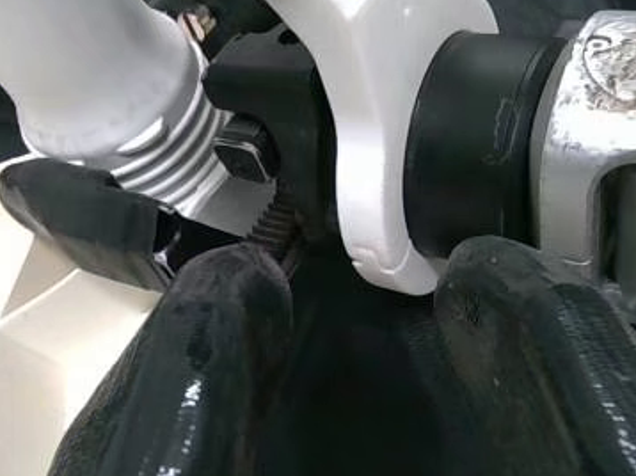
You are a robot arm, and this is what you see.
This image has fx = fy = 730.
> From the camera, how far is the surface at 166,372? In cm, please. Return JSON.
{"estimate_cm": 6.5}
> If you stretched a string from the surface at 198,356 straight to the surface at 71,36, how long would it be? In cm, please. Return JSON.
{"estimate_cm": 7.1}
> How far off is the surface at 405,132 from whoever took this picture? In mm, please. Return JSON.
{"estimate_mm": 119}
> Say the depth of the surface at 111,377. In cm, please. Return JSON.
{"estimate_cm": 7.0}
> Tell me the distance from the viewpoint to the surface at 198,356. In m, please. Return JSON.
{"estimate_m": 0.067}
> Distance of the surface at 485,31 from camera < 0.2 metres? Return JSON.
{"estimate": true}
